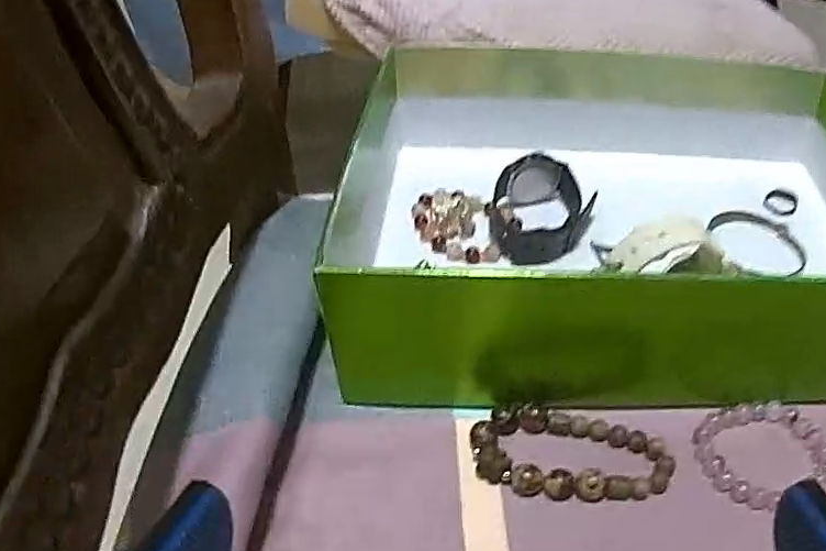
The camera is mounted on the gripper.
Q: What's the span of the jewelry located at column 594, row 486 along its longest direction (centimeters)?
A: 7.7 cm
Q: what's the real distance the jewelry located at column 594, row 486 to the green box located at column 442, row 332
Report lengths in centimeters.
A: 7.9 cm
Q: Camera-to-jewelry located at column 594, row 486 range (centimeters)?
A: 23.7 cm
